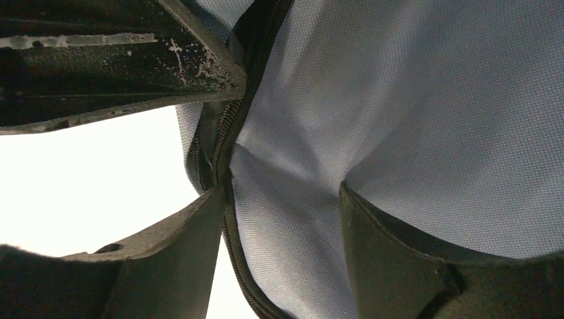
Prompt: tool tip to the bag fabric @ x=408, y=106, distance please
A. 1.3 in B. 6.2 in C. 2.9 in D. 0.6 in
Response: C. 2.9 in

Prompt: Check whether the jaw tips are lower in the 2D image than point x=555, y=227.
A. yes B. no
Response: B. no

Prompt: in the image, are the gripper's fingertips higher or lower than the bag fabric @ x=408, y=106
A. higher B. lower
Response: B. lower

